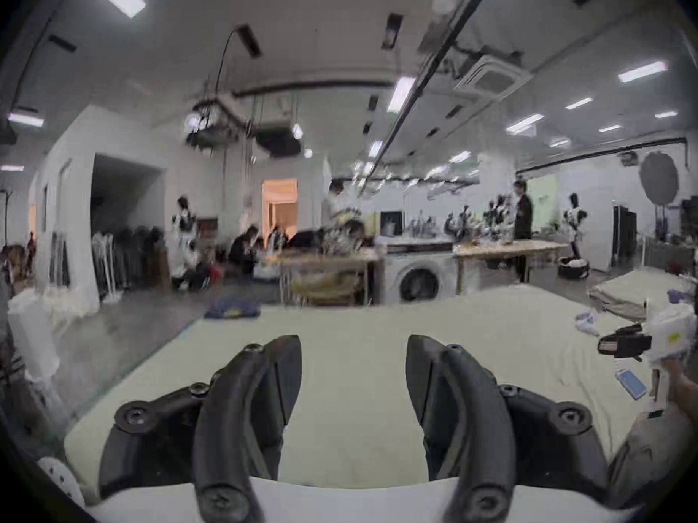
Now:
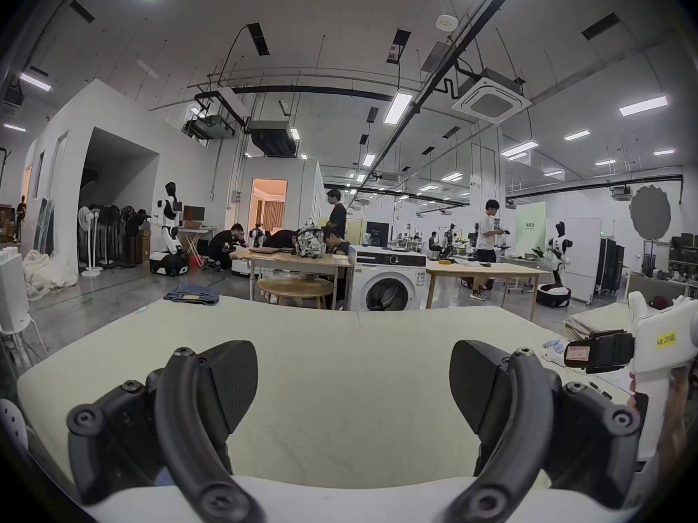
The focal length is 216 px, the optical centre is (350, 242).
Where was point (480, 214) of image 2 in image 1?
[492, 192]
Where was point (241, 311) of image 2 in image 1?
[284, 319]
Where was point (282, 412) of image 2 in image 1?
[357, 415]
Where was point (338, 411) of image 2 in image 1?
[408, 404]
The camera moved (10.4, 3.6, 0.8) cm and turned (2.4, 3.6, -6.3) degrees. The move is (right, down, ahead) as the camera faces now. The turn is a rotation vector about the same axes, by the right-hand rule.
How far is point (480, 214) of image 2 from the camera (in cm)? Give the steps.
Match in image 1: (492, 192)
Lens distortion: too large to triangulate
Depth: about 607.5 cm
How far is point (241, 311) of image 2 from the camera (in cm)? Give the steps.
Match in image 1: (284, 319)
Lens distortion: too large to triangulate
Depth: about 90.1 cm
